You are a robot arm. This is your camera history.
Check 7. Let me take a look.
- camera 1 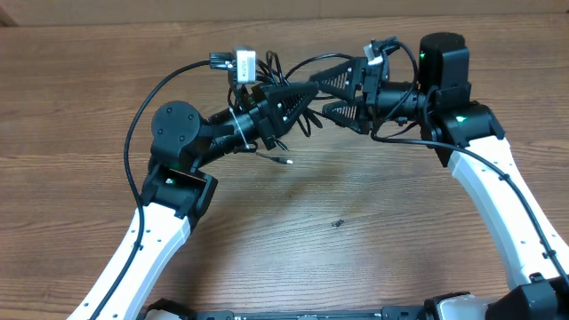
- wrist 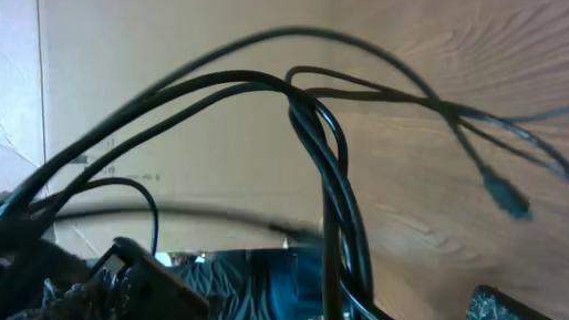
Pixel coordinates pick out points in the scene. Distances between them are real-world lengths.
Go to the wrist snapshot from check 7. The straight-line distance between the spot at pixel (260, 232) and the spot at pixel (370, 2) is 637 mm.
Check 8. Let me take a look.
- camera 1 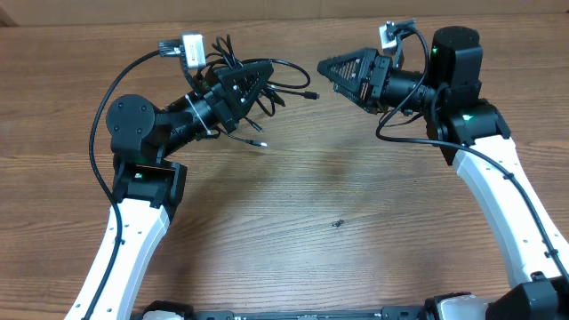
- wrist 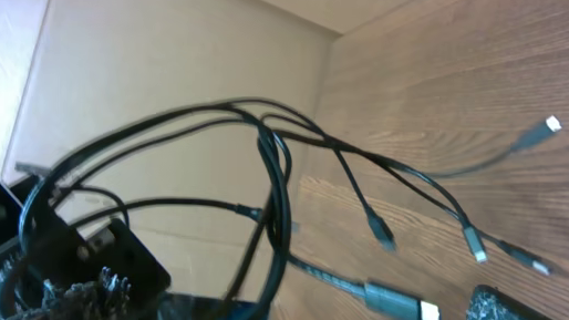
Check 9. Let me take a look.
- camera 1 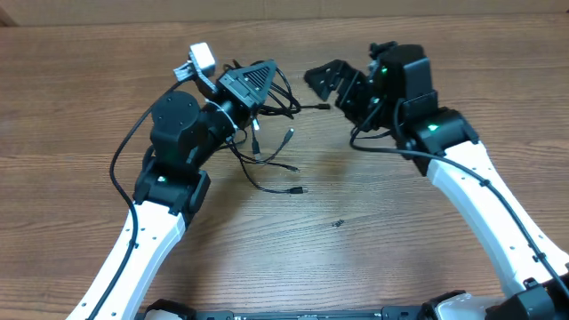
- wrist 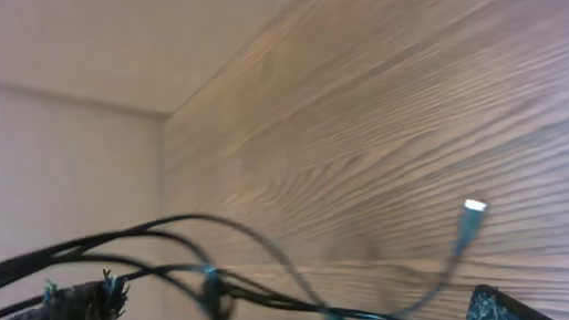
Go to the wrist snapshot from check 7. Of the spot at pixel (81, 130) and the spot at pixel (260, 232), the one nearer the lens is the spot at pixel (81, 130).
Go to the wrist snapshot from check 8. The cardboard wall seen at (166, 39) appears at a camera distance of 899 mm.
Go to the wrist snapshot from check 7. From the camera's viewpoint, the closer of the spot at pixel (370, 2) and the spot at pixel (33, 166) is the spot at pixel (370, 2).
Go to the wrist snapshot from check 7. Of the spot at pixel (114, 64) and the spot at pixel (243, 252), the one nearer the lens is the spot at pixel (114, 64).
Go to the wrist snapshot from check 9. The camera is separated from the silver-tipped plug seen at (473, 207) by 303 mm.
